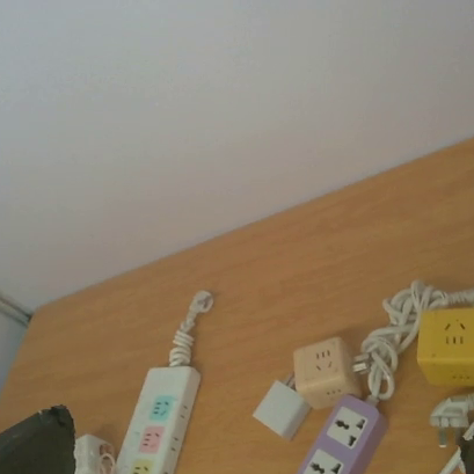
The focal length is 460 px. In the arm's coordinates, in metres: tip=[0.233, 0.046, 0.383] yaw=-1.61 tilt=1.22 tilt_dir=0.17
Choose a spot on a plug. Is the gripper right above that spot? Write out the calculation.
Plug: at (322, 364)
Where the gripper would land: below the image
Offset right in the image ≈ -0.114 m
Offset up in the image ≈ 0.208 m
Image right, in the arm's axes = (cos(yaw), sin(yaw)) = (cos(-1.61), sin(-1.61)) = (-0.039, -0.999)
Image up, in the arm's axes = (-sin(yaw), cos(yaw)) = (0.999, -0.039)
Move = offset right × image right + offset up × image up = -0.114 × (-0.039, -0.999) + 0.208 × (0.999, -0.039) = (0.212, 0.106) m
New position = tip + move = (0.233, 0.046) + (0.212, 0.106) = (0.445, 0.152) m
Distance to move = √(0.212² + 0.106²) = 0.237 m
Lined up (within 0.02 m)? 0.237 ≥ 0.02, so no
